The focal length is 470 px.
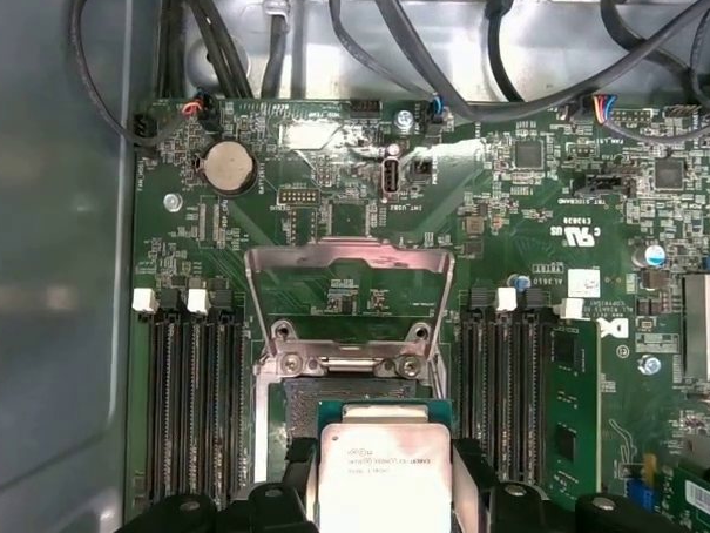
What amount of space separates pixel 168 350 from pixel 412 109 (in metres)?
0.14

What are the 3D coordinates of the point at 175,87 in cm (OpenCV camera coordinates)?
(-8.0, -8.0, 20.9)

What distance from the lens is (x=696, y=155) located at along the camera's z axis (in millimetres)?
191

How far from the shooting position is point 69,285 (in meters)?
0.15

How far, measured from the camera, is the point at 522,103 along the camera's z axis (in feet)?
0.61

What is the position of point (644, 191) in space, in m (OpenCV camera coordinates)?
(0.119, -0.031, 0.190)

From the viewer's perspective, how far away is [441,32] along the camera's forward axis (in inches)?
8.21

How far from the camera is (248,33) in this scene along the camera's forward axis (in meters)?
0.21

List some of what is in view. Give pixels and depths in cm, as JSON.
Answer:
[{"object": "cpu cover", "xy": [349, 283], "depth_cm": 18.9}]

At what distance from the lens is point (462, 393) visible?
0.600 feet

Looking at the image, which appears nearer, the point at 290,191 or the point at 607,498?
the point at 607,498

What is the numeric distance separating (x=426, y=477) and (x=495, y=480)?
0.04m

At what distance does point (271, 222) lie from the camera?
19.1 cm

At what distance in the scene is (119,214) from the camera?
0.18 m

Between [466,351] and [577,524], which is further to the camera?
[466,351]

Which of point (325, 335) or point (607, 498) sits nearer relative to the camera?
point (607, 498)

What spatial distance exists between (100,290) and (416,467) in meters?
0.13

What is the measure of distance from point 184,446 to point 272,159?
0.397 ft
